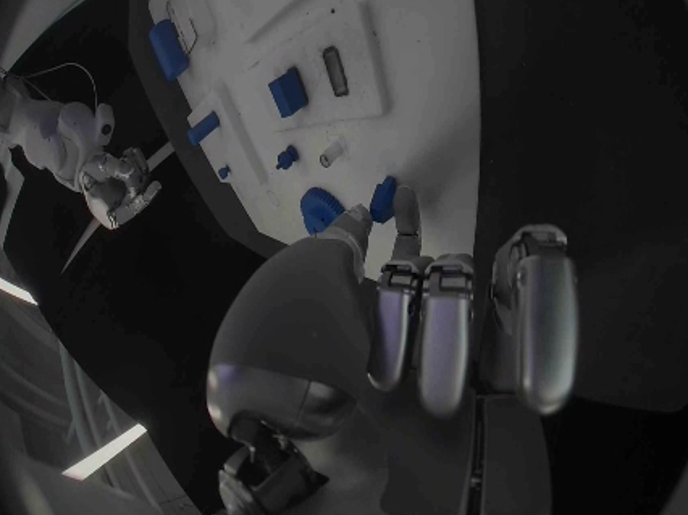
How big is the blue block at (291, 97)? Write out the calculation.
Real size ≈ 2.0 cm
Edge pixels: (282, 76), (296, 110)
Size in pixels = √((296 - 282)² + (110 - 76)²) = 37 px
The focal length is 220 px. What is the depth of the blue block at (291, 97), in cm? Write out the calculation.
Depth = focal length × real size / size in pixels = 220 × 2.0 / 37 = 11.9 cm
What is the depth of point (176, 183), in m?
1.187
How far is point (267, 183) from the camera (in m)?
0.268
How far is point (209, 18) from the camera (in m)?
0.134
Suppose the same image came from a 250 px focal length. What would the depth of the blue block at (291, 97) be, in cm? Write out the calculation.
Depth = focal length × real size / size in pixels = 250 × 2.0 / 37 = 13.5 cm
